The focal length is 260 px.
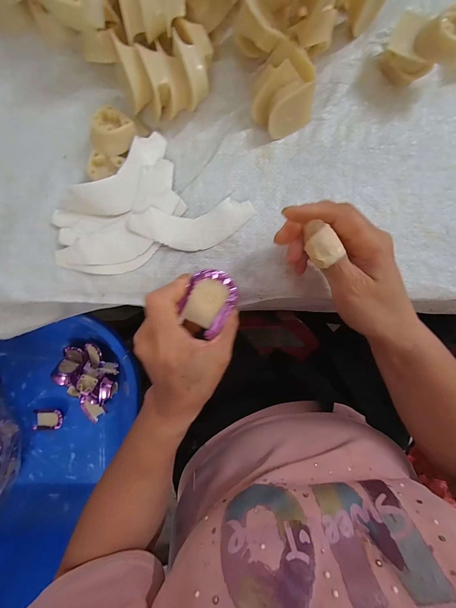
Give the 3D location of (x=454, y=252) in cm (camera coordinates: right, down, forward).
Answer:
(23.0, -5.3, 26.1)

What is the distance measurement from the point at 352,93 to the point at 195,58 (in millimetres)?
155

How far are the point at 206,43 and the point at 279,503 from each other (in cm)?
37.2

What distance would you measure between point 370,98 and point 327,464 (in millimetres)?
355

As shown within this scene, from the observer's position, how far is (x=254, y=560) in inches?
6.39

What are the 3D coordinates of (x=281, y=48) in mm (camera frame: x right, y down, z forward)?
(43, -206, 206)

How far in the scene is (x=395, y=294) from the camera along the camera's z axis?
0.179 m

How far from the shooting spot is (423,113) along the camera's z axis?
0.257 m

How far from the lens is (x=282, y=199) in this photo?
0.255m

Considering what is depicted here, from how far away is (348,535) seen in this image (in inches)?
6.95

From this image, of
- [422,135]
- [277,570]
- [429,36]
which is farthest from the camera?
[422,135]

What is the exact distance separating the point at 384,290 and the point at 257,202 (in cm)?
14.4

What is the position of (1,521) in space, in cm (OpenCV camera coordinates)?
(-41.3, 39.6, 46.7)

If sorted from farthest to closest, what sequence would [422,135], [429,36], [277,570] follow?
[422,135], [429,36], [277,570]

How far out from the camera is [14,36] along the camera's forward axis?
0.240 meters

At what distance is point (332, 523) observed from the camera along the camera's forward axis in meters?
0.181

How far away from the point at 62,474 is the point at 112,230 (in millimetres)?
537

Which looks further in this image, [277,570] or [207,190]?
[207,190]

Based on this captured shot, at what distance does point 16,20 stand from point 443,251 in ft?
1.509

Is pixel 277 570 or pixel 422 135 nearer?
pixel 277 570

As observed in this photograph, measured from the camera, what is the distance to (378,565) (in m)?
0.160

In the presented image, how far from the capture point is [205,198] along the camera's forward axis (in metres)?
0.249
